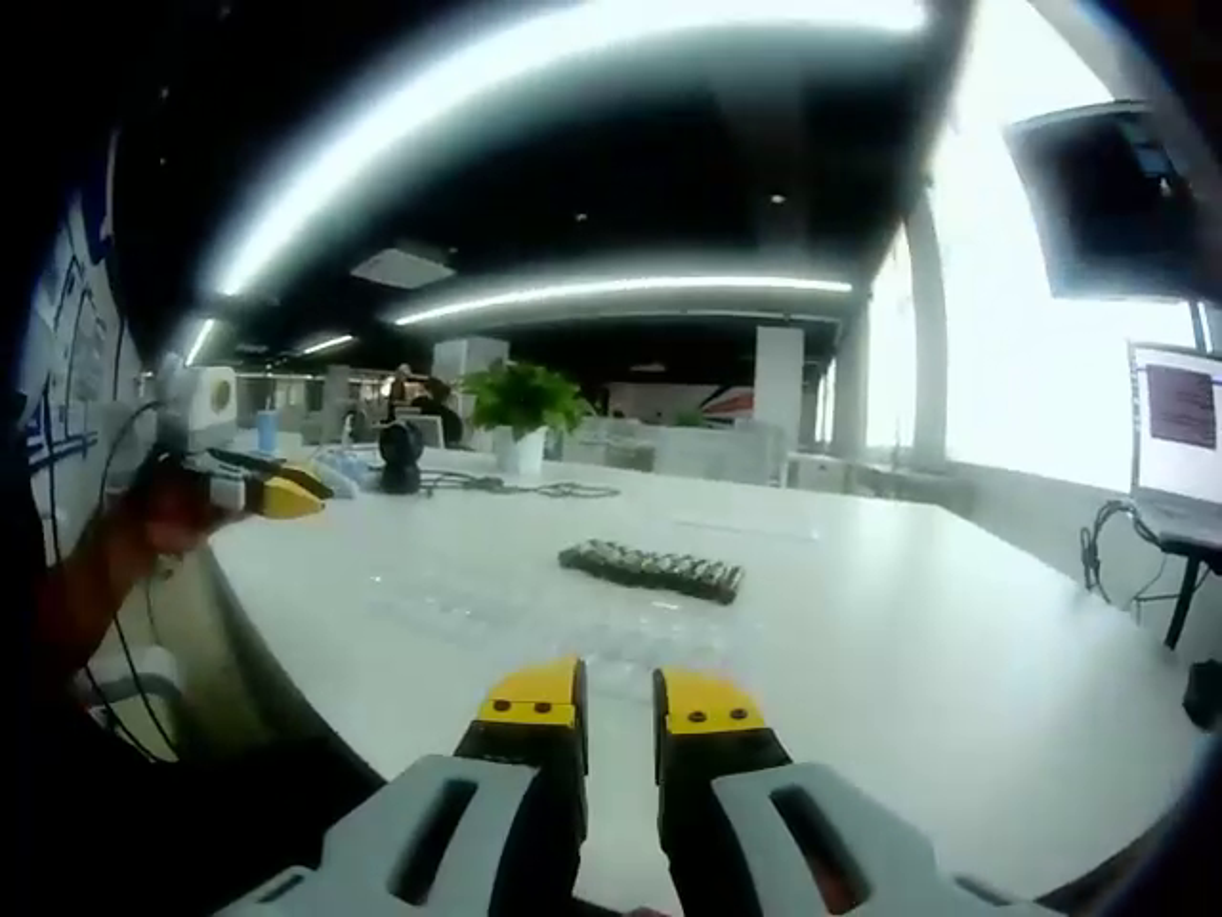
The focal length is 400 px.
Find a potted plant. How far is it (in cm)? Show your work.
Pixel: (524, 400)
Endpoints: (494, 429), (572, 384)
Size in pixels = sqrt((572 - 494)^2 + (429 - 384)^2) = 90 px
Real size ≈ 24.0 cm
Depth = focal length * real size / size in pixels = 400 * 24.0 / 90 = 106.7 cm
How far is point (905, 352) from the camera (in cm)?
251.8
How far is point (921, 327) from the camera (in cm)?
211.1
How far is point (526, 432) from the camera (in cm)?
105.5
